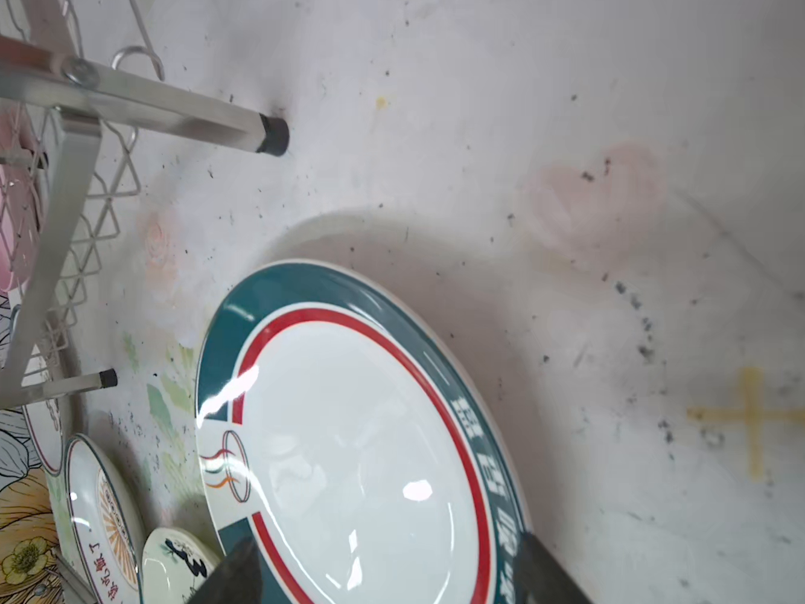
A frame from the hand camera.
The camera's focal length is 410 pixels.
[request] Is it an upward or downward move in the gripper's image to point at the white plate located at 181,562? Answer in a sentence.
[reply] Go down.
[request] fingers to the rack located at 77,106 how far
I need it in cm. Tell me briefly.
[reply] About 16.2 cm straight-line.
[request] how far forward must the claw go to be level with the white plate located at 181,562
I need it in cm. Tell me briefly.
[reply] Something like 15.0 cm.
[request] Operator check: the white plate located at 181,562 left or right of TCP? Tell me briefly.
[reply] Hmm, left.
